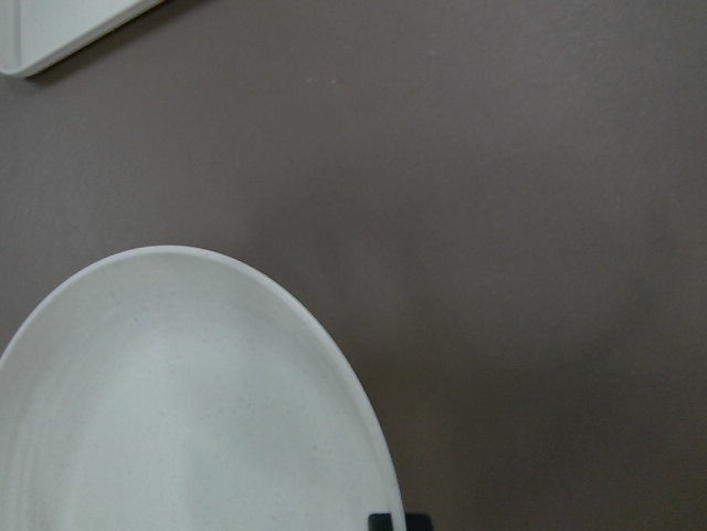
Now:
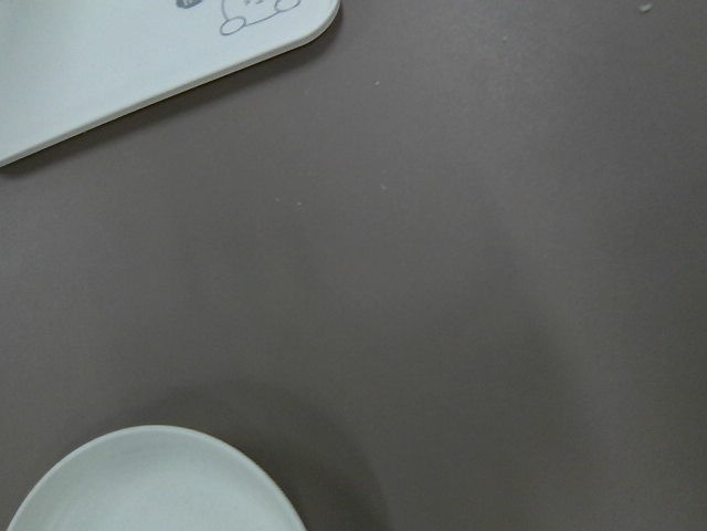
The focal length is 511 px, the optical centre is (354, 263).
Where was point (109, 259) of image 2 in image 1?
[132, 159]
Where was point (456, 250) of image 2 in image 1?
[523, 118]
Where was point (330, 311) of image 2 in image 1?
[367, 200]
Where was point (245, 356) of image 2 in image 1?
[270, 255]
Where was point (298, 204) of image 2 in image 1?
[333, 82]
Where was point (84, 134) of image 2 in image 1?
[112, 34]
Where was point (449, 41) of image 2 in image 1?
out of view
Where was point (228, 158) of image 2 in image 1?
[257, 41]
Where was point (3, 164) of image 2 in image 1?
[36, 73]
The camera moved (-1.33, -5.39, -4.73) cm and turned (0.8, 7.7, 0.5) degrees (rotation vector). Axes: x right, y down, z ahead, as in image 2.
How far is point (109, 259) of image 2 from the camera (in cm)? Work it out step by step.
In image 1: (132, 159)
Lens distortion: small
Corrected for the turn = (132, 159) rotated by (-0.8, -7.7, -0.5) degrees = (45, 162)
Shift in y = 162 - 259 = -97 px
Pixels from centre = 162 - 263 = -101 px
Depth = (focal length * move down - pixels from centre * move ahead) / shift = (511 * (-5.39) - (-101) * (-4.73)) / (-97) = (-2754.29 - 477.73) / (-97) = -3232.02 / (-97) = 33.3 cm
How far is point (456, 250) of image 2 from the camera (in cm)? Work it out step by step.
In image 1: (523, 118)
Lens distortion: small
Corrected for the turn = (523, 118) rotated by (-0.8, -7.7, -0.5) degrees = (448, 129)
Shift in y = 129 - 250 = -121 px
Pixels from centre = 129 - 263 = -134 px
Depth = (focal length * move down - pixels from centre * move ahead) / shift = (511 * (-5.39) - (-134) * (-4.73)) / (-121) = (-2754.29 - 633.82) / (-121) = -3388.11 / (-121) = 28.0 cm
